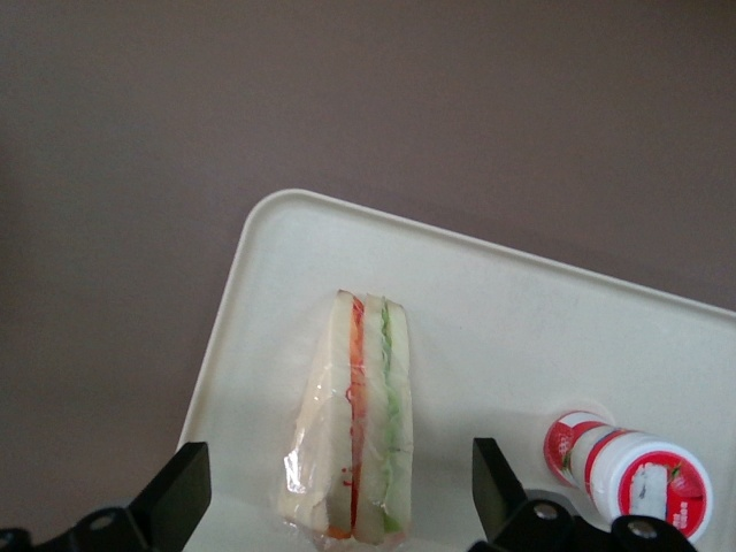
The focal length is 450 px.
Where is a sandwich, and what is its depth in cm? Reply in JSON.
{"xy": [346, 489], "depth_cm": 20.0}
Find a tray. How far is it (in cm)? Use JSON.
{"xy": [524, 338], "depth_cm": 29.9}
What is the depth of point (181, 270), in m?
0.295
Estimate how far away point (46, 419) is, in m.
0.283
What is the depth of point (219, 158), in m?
0.302
